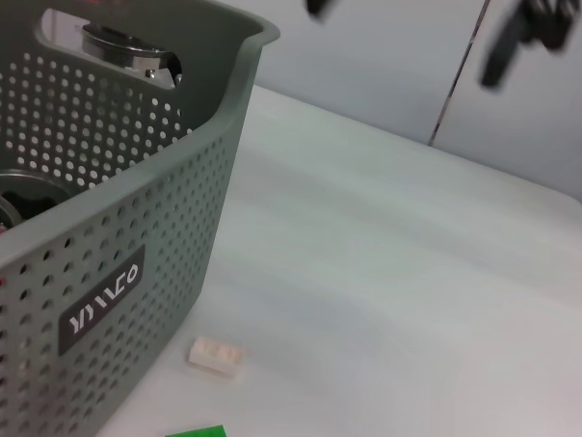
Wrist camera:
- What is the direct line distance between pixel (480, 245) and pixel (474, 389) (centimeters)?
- Around 23 centimeters, point to point.
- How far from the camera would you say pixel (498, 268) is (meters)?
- Around 0.57 meters.
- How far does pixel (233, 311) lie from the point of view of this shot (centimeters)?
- Its depth is about 41 centimeters.
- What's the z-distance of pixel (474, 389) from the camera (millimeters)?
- 409 millimeters from the camera.
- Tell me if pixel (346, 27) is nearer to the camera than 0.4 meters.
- nope
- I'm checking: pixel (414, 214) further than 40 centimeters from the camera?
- yep
